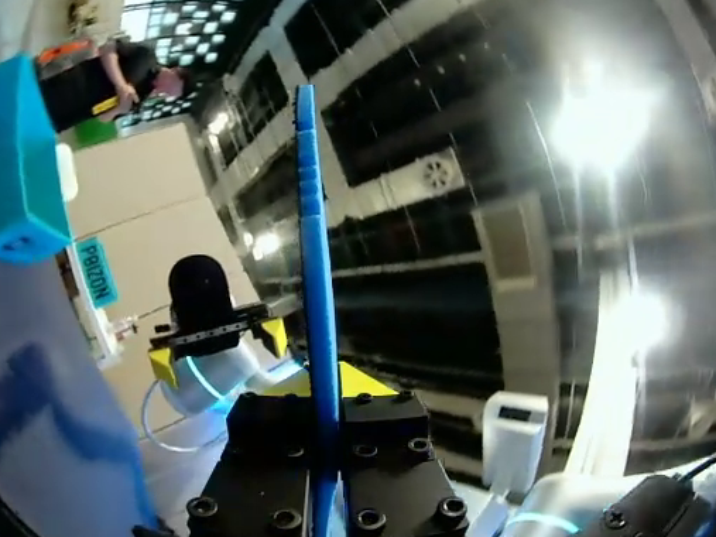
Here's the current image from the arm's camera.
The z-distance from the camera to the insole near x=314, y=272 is 0.08 m.
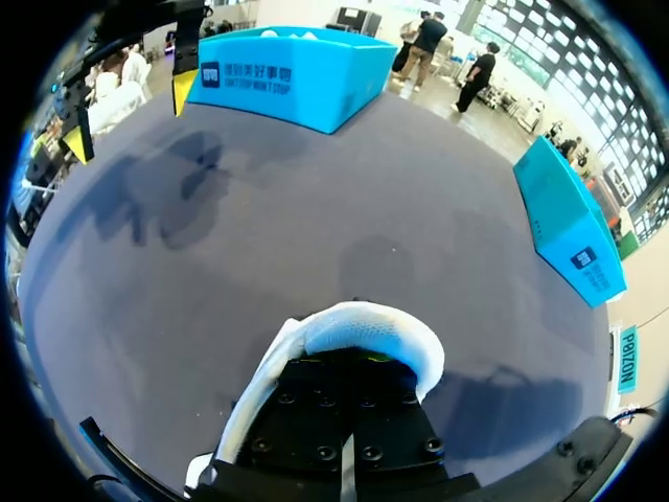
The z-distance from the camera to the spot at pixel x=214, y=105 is 0.28 m.
